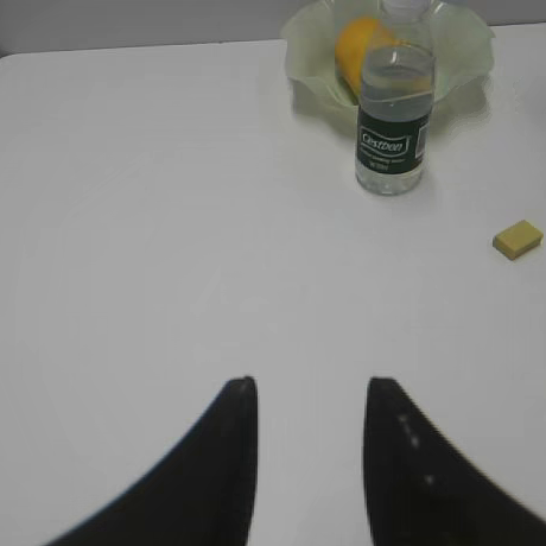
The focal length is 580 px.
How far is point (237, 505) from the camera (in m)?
0.094
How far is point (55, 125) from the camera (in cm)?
58.5
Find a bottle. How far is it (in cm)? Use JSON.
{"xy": [398, 65], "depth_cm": 42.5}
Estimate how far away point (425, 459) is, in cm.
8.6
